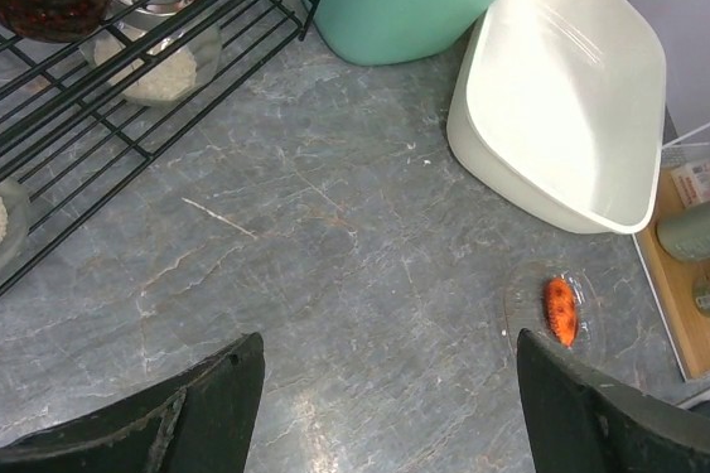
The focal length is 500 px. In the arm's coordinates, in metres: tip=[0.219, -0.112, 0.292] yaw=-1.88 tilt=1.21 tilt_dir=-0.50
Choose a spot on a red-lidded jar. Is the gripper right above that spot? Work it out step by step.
Red-lidded jar: at (44, 6)
Where the gripper would land: (238, 397)
Gap right in the picture ≈ -0.131 m
Gap up in the picture ≈ 0.171 m
Picture right, in the arm's axes = (cos(yaw), sin(yaw)) = (cos(-1.88), sin(-1.88)) = (-0.304, -0.953)
Picture up, in the arm's axes = (-sin(yaw), cos(yaw)) = (0.953, -0.304)
Move = gap right × picture right + gap up × picture up = -0.131 × (-0.304, -0.953) + 0.171 × (0.953, -0.304) = (0.203, 0.073) m
Target = tip + move = (0.219, -0.112) + (0.203, 0.073) = (0.422, -0.039) m
Length of the move = √(0.203² + 0.073²) = 0.216 m
Lined up (within 0.02 m)? 0.216 ≥ 0.02, so no
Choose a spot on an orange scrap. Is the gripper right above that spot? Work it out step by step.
Orange scrap: at (560, 302)
Where the gripper would land: (238, 397)
Gap right in the picture ≈ 0.337 m
Gap up in the picture ≈ 0.110 m
Picture right, in the arm's axes = (cos(yaw), sin(yaw)) = (cos(-1.88), sin(-1.88)) = (-0.304, -0.953)
Picture up, in the arm's axes = (-sin(yaw), cos(yaw)) = (0.953, -0.304)
Move = gap right × picture right + gap up × picture up = 0.337 × (-0.304, -0.953) + 0.110 × (0.953, -0.304) = (0.002, -0.355) m
Target = tip + move = (0.219, -0.112) + (0.002, -0.355) = (0.221, -0.467) m
Length of the move = √(0.002² + (-0.355)²) = 0.355 m
Lined up (within 0.02 m)? 0.355 ≥ 0.02, so no
